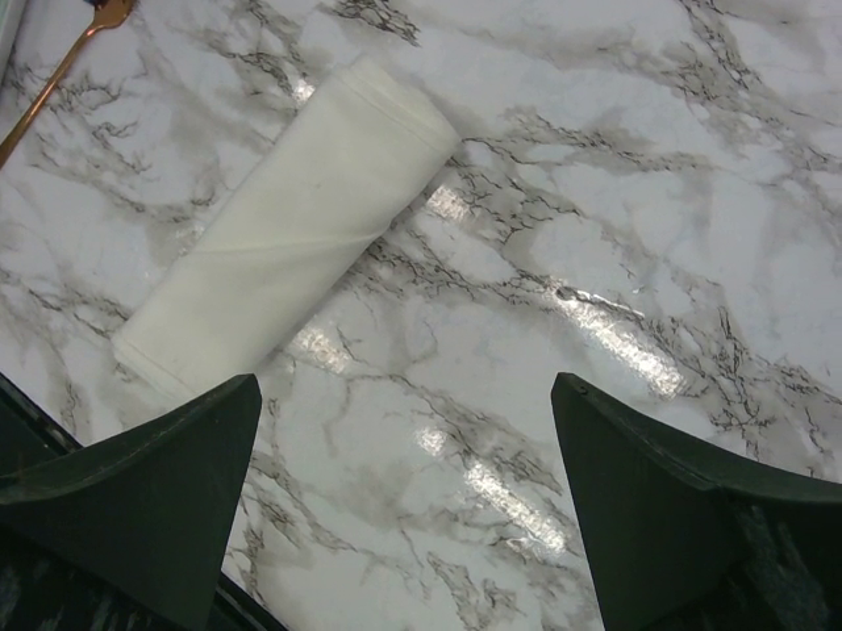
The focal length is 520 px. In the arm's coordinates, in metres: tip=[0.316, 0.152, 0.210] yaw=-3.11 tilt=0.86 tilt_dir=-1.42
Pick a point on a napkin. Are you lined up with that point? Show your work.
Napkin: at (366, 143)
Where the gripper would land, going straight down: (455, 342)
Error right in the picture: about -0.049 m
Error up in the picture: about 0.123 m
Picture right, in the arm's axes = (cos(yaw), sin(yaw)) = (cos(-3.11), sin(-3.11)) = (-1.000, -0.032)
Picture up, in the arm's axes = (-sin(yaw), cos(yaw)) = (0.032, -1.000)
Move = error right * picture right + error up * picture up = -0.049 * (-1.000, -0.032) + 0.123 * (0.032, -1.000) = (0.053, -0.121) m
New position = tip + move = (0.316, 0.152) + (0.053, -0.121) = (0.369, 0.031) m
Distance to move = sqrt(0.053^2 + (-0.121)^2) = 0.132 m
Lined up (within 0.02 m)? 0.132 >= 0.02, so no
